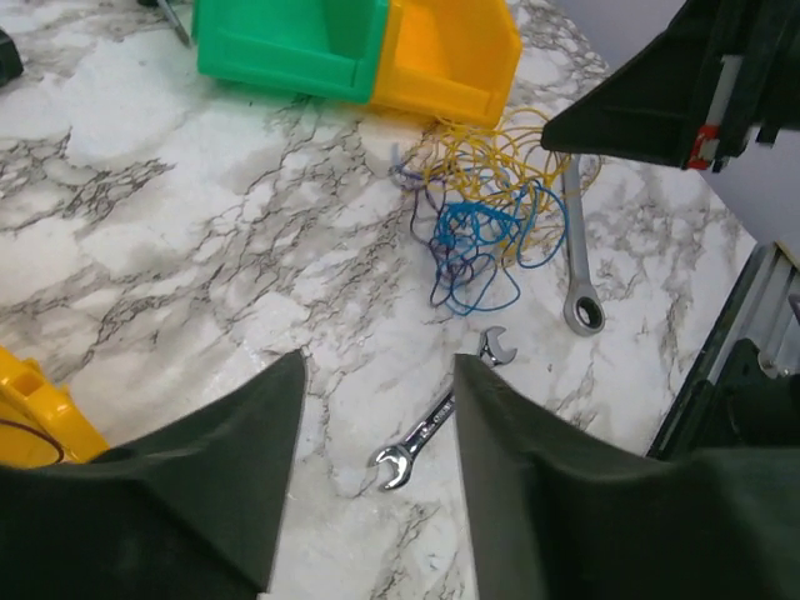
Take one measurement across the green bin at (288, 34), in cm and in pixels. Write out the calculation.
Actual size: about 12.1 cm
Edges: (199, 51), (380, 51)
Size in the image = 380 - 199 = 181 px
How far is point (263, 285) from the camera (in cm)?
30.2
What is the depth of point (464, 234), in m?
0.39
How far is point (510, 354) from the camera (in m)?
0.36
